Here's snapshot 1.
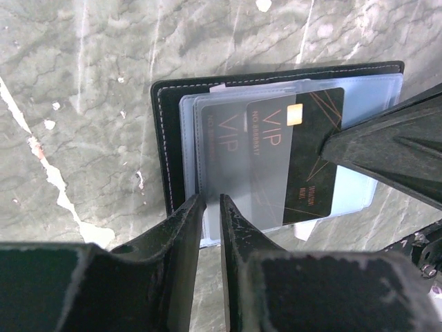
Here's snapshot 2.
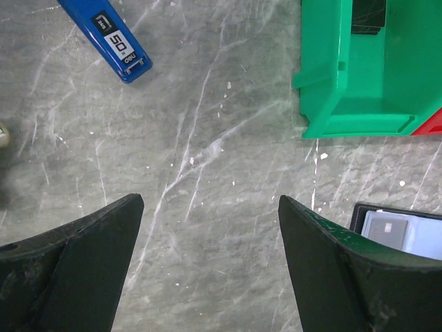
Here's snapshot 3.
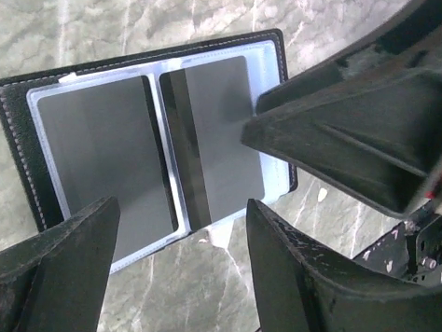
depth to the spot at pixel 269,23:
21.8 centimeters
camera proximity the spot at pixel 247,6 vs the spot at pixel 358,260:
The spot at pixel 247,6
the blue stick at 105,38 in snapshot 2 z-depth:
20.6 centimeters
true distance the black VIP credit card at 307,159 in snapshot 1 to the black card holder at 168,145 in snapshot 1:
8.1 centimeters
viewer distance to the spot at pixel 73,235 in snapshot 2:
8.8 centimeters
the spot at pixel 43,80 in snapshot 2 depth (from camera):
23.5 centimeters
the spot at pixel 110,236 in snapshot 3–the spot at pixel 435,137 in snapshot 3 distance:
13.0 centimeters
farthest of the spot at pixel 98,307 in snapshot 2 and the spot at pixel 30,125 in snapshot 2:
The spot at pixel 30,125 in snapshot 2
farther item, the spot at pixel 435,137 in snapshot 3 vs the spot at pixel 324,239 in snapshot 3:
The spot at pixel 324,239 in snapshot 3
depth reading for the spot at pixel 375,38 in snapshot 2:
29.0 centimeters
